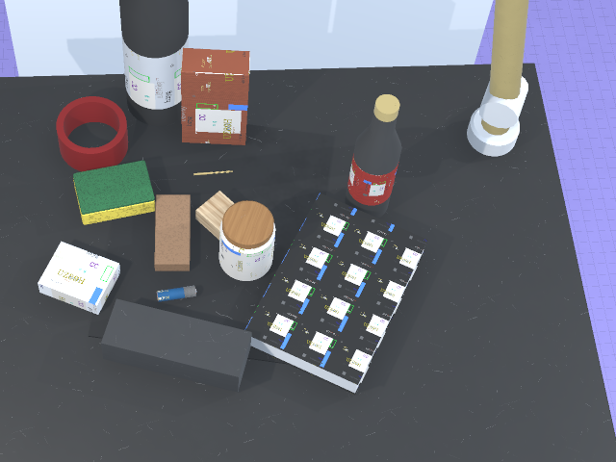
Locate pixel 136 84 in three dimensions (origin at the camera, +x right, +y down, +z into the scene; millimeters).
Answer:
(-232, -198, 1776)

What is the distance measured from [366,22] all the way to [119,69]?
43.9cm

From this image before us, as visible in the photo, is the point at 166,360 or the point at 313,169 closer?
the point at 166,360

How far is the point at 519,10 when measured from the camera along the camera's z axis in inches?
64.03

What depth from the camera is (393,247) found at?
173.8 cm

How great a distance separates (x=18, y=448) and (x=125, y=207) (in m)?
0.35

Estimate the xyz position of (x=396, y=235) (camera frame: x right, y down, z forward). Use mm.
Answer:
(117, 6, 1748)

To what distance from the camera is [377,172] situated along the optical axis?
1693 mm

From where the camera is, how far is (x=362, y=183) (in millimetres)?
1724

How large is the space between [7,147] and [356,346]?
1.853 ft

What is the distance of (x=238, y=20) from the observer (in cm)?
221.2

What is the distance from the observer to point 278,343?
1656 mm

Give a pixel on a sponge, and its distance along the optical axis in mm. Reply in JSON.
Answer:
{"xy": [114, 192], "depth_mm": 1748}

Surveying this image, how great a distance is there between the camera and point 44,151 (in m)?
1.81

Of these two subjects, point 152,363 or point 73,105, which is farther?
point 73,105

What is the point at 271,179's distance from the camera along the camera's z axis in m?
1.82

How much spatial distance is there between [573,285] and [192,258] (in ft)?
1.68

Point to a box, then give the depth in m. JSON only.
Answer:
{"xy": [215, 95], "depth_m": 1.740}

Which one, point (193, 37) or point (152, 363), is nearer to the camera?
point (152, 363)
